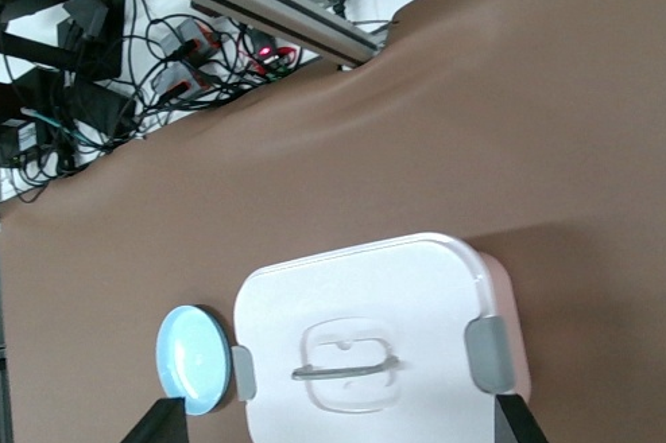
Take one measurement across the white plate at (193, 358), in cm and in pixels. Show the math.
Actual size ~ 19.0 cm
Edge pixels: (192, 306), (192, 414)
Size in the image = 414 - 306 = 108 px
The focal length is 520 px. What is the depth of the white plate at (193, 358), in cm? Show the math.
Distance from the camera = focal length * actual size / size in the image = 520 * 19.0 / 108 = 91.5 cm
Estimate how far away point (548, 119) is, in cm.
58.5
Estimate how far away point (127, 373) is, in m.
1.02
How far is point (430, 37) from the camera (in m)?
0.67
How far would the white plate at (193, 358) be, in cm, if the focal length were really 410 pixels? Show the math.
Distance from the camera = focal length * actual size / size in the image = 410 * 19.0 / 108 = 72.1 cm
